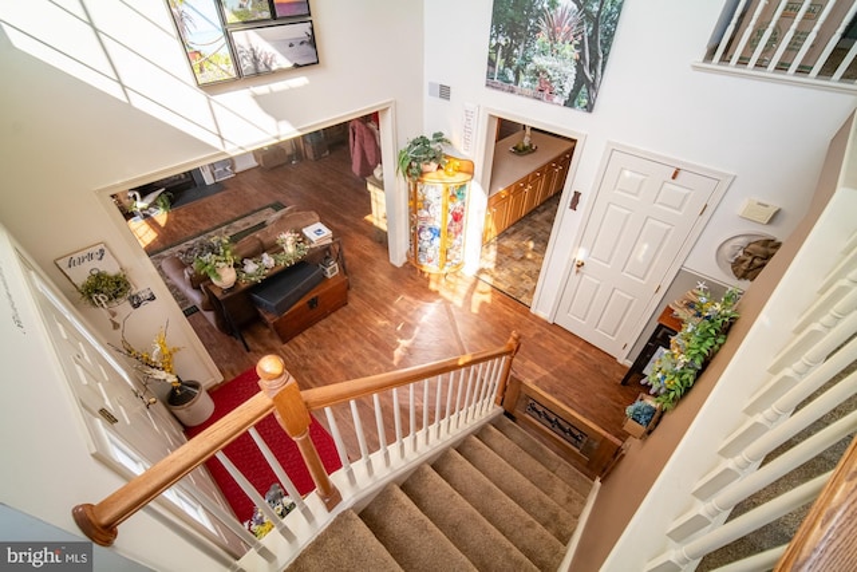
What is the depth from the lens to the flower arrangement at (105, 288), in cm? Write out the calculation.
Opposite edges: (78, 288), (132, 288)
Physical size across the view: about 38.2 cm
Size in the image = 132 - 78 = 54 px
Focal length: about 370 px
Depth = focal length * physical size / size in the image = 370 * 38.2 / 54 = 261.7 cm
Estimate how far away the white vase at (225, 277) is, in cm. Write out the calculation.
Opposite edges: (209, 277), (237, 277)
Physical size across the view: about 28.4 cm
Size in the image = 237 - 209 = 28 px
Depth = focal length * physical size / size in the image = 370 * 28.4 / 28 = 375.3 cm
